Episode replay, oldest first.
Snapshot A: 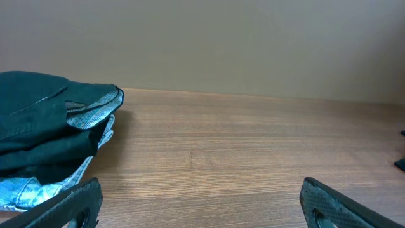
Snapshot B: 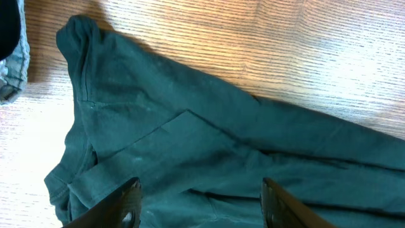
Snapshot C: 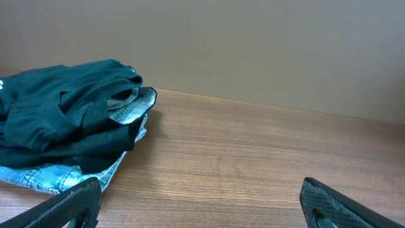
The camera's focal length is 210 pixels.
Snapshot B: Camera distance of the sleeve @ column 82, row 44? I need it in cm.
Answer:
It's roughly 15 cm from the lens.
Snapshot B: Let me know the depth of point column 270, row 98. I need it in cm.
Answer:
Roughly 19 cm from the viewpoint.
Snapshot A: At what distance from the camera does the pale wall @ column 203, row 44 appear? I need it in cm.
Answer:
57 cm.
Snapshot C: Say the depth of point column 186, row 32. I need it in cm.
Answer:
54 cm from the camera.
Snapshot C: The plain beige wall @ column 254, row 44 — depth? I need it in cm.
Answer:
About 56 cm.
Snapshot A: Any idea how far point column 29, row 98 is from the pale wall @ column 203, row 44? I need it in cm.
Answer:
Close to 40 cm.
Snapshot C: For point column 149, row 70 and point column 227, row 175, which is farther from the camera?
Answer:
Point column 149, row 70 lies farther out.
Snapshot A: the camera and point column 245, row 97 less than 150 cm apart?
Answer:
yes
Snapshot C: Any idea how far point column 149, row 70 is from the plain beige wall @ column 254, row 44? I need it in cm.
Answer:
30 cm or so.
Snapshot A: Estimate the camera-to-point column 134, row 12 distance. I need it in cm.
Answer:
Around 50 cm.
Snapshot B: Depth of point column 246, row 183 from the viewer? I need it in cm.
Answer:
I'd estimate 22 cm.
